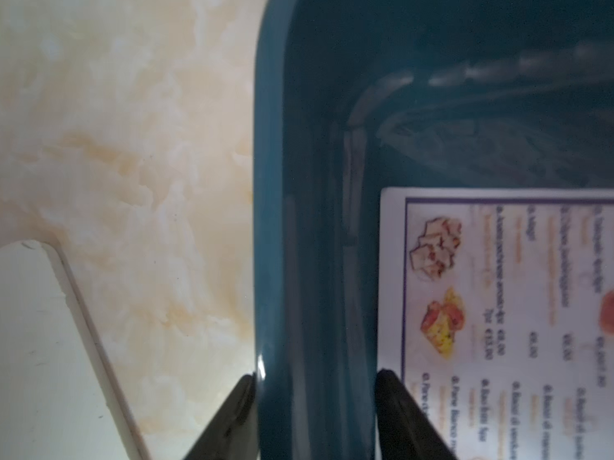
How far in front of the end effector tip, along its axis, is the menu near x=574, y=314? approx. 2.2 cm
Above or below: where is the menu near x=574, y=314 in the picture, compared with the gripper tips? above
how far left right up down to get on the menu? 10.0 cm right, 1.2 cm up
